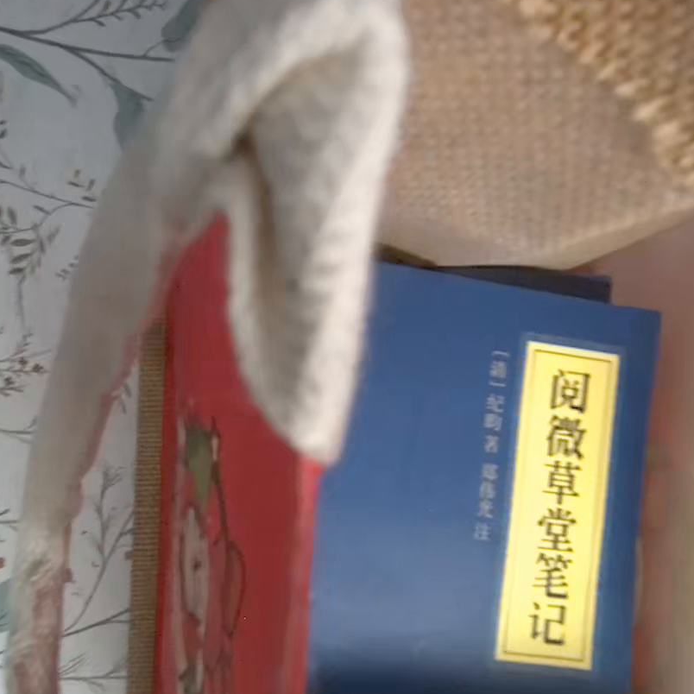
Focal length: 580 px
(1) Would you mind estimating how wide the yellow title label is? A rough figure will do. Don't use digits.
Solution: twenty-nine millimetres
